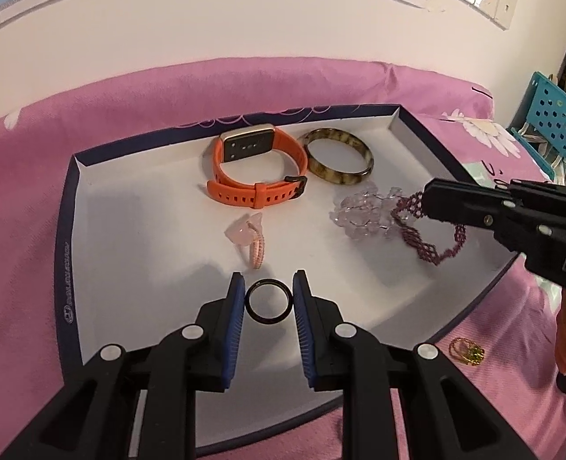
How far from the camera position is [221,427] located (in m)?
0.10

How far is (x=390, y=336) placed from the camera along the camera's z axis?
0.14m

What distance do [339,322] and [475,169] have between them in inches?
11.11

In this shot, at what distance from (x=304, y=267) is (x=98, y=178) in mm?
155

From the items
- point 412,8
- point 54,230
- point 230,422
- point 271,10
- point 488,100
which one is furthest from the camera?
point 488,100

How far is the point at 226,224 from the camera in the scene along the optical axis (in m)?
0.17

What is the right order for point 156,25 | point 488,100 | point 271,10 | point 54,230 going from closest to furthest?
1. point 54,230
2. point 156,25
3. point 271,10
4. point 488,100

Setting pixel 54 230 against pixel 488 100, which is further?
pixel 488 100

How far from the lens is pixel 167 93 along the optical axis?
21.0 cm

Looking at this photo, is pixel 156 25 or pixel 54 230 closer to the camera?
pixel 54 230

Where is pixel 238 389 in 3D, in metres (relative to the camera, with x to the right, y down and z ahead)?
(-0.020, 0.078, 0.115)

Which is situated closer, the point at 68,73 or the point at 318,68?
the point at 68,73

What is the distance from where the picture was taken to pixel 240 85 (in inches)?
9.21

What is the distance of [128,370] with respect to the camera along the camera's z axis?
0.06 metres

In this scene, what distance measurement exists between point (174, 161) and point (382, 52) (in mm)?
294

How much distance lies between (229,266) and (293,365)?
2.54 inches

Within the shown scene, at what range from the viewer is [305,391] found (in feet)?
0.39

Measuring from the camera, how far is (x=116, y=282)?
13.1cm

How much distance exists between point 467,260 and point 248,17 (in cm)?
28.8

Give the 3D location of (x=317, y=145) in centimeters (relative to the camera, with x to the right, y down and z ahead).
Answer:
(3.0, -7.2, 22.4)

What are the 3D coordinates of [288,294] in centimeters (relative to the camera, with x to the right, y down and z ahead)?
(0.3, 3.4, 14.2)

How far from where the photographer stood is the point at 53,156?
0.19 meters

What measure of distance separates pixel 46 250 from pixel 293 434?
0.19m
